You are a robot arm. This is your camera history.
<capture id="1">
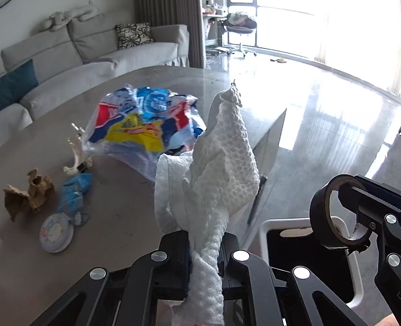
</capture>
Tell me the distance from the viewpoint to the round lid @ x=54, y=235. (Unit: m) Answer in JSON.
{"estimate_m": 0.183}

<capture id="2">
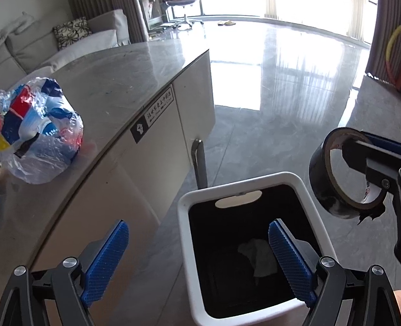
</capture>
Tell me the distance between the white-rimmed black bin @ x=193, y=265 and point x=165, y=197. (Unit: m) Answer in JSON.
{"estimate_m": 0.185}

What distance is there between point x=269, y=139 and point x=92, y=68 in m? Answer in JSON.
{"estimate_m": 0.681}

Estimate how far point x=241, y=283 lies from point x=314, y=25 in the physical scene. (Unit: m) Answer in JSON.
{"estimate_m": 3.748}

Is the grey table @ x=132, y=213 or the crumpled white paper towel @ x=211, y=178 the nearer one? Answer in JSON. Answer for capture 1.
{"estimate": "crumpled white paper towel"}

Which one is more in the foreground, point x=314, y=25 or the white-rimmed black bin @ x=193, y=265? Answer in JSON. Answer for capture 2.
{"estimate": "white-rimmed black bin @ x=193, y=265"}

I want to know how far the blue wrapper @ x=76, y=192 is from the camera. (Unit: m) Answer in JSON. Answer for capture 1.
{"estimate_m": 0.226}

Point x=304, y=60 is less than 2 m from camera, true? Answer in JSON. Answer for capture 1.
{"estimate": false}

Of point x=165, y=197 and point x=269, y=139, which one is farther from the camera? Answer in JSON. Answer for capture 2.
{"estimate": "point x=269, y=139"}

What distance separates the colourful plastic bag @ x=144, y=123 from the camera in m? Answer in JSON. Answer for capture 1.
{"estimate_m": 0.225}

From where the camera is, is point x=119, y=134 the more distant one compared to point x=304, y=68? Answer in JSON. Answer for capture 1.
{"estimate": false}

